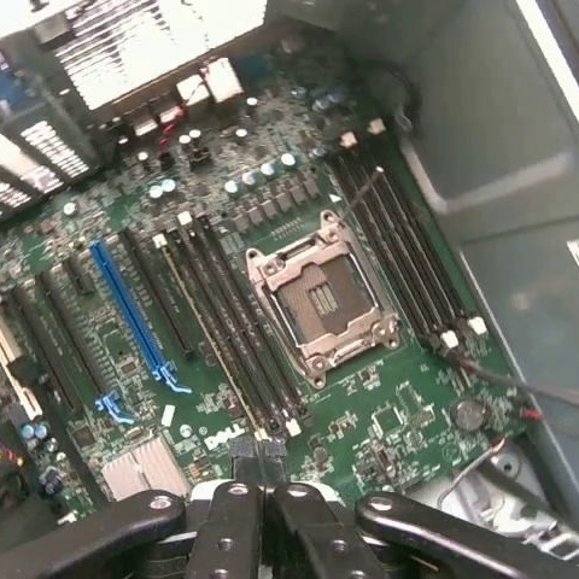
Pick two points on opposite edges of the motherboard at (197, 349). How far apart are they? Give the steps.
Real size ≈ 31.0 cm
Opposite edges: (31, 454), (427, 207)
Size in the image = √((427 − 31)² + (454 − 207)²) = 467 px
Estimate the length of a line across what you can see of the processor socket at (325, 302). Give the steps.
Real size ≈ 8.4 cm
Opposite edges: (294, 243), (354, 356)
Size in the image = √((354 − 294)² + (356 − 243)²) = 128 px
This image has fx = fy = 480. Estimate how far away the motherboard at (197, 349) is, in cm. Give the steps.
Distance from the camera = focal length × real size / size in the image = 480 × 31.0 / 467 = 31.9 cm
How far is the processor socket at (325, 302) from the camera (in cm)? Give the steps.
Distance from the camera = focal length × real size / size in the image = 480 × 8.4 / 128 = 31.5 cm
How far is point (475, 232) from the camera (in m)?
0.28
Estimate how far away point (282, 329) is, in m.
0.31
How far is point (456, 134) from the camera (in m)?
0.26
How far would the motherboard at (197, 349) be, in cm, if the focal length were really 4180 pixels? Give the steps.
Distance from the camera = focal length × real size / size in the image = 4180 × 31.0 / 467 = 277.5 cm
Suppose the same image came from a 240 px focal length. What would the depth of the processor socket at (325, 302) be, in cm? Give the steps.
Distance from the camera = focal length × real size / size in the image = 240 × 8.4 / 128 = 15.8 cm
